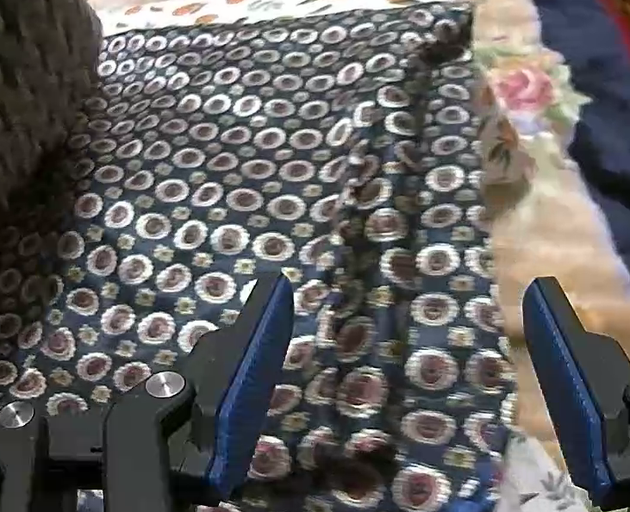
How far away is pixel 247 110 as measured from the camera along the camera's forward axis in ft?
0.920

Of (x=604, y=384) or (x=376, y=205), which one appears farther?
(x=376, y=205)

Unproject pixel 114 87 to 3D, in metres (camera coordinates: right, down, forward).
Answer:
(-0.137, -0.104, 0.323)

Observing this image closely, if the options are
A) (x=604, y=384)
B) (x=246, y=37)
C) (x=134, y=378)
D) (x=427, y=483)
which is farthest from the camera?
(x=246, y=37)

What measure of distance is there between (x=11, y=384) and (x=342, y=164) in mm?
175

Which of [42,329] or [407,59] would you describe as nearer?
[42,329]

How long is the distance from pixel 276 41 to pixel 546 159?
0.428m

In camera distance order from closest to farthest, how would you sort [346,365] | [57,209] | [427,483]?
[427,483] → [346,365] → [57,209]

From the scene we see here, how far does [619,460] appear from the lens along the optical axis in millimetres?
65

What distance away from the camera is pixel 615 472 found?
2.49 inches

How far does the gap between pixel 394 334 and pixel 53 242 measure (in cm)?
16.6

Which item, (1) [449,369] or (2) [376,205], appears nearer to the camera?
(1) [449,369]

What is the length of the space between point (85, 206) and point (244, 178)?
0.082 meters

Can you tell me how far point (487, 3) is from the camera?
0.959 m

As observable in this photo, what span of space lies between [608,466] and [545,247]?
0.497 m

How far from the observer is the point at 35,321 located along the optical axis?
0.674 feet

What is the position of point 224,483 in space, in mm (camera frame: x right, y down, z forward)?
(-14, 33, 71)

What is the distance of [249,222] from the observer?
22.9 cm

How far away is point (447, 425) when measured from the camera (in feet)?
0.505

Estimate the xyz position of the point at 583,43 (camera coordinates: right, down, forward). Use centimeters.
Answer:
(46.7, -36.3, 78.5)

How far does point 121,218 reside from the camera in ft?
0.779

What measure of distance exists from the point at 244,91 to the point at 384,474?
224mm

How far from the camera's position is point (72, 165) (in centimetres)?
26.9
